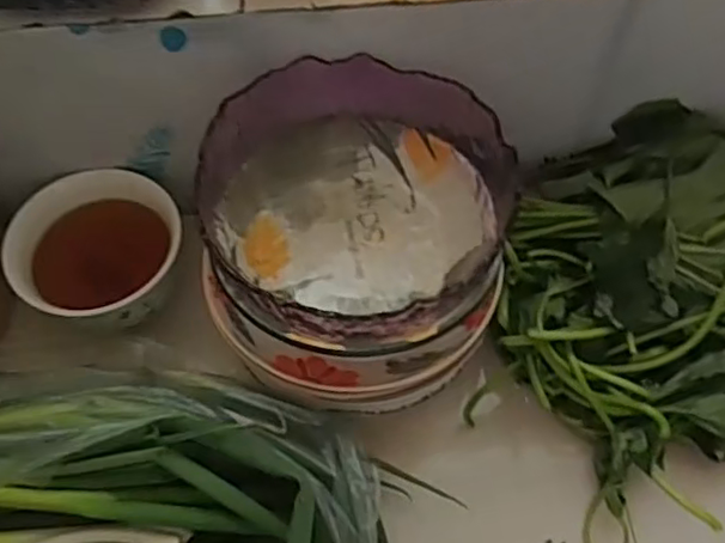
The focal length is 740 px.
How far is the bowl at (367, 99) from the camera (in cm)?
48.1
